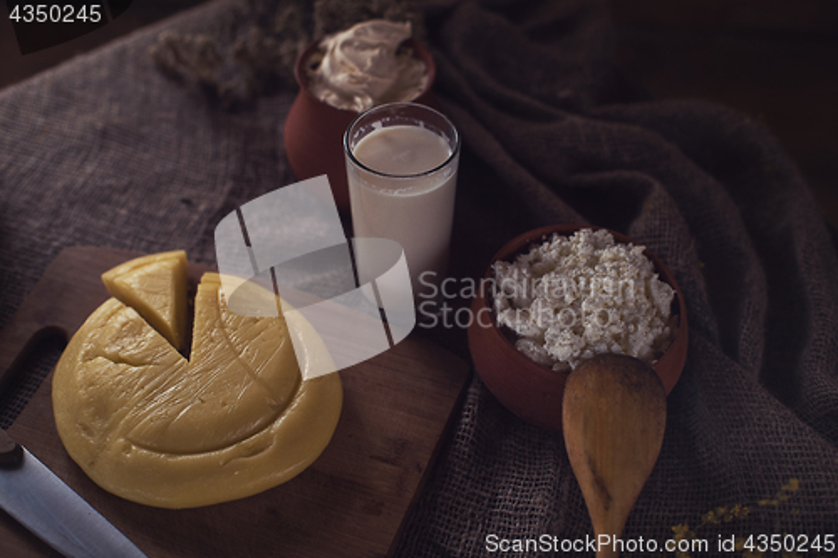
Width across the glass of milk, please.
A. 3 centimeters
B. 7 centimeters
B
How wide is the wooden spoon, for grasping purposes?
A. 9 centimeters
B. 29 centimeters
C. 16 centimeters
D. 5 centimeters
D
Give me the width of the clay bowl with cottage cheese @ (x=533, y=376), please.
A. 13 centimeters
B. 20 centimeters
A
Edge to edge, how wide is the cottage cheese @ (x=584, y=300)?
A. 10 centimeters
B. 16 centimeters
A
